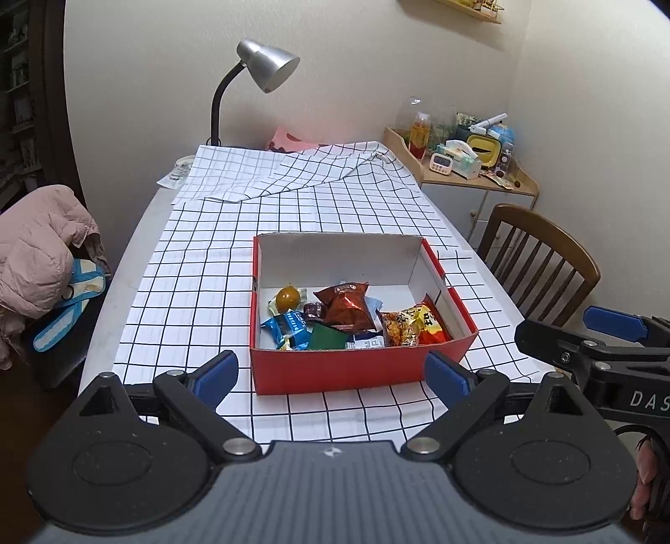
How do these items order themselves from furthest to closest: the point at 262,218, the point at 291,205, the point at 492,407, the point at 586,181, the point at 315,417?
1. the point at 586,181
2. the point at 291,205
3. the point at 262,218
4. the point at 315,417
5. the point at 492,407

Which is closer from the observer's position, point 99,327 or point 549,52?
point 99,327

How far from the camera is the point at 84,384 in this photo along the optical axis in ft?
1.081

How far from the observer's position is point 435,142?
1.068 m

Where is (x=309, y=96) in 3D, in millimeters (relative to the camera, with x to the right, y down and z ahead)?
(-81, -650, 984)

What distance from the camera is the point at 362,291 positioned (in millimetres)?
471

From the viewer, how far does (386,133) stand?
1113mm

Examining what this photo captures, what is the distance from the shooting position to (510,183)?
1073 mm

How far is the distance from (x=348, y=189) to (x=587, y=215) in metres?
0.885

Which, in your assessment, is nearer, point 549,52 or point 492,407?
point 492,407

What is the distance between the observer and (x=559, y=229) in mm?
831

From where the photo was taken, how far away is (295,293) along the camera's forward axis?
19.16 inches

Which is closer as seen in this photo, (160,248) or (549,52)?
(160,248)

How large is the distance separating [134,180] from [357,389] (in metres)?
1.146

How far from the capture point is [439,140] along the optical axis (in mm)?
1089

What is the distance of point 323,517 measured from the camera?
4.1cm

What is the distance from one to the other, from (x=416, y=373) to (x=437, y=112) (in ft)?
3.671

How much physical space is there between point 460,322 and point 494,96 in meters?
1.219

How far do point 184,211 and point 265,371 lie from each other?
513 mm

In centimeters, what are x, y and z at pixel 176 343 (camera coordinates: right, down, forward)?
(-23.1, 9.6, 42.0)

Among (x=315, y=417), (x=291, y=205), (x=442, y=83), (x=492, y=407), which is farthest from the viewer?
(x=442, y=83)

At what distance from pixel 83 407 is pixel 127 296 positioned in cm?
50.1

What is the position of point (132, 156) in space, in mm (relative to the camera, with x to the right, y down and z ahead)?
(-757, -464, 947)
